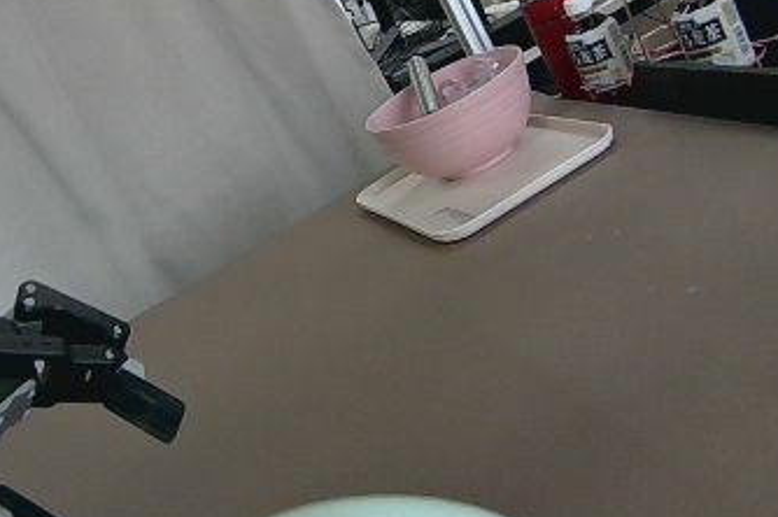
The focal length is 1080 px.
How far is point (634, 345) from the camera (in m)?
0.718
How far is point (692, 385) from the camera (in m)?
0.643
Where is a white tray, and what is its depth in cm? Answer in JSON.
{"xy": [441, 208], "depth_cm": 115.7}
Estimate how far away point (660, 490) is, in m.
0.573
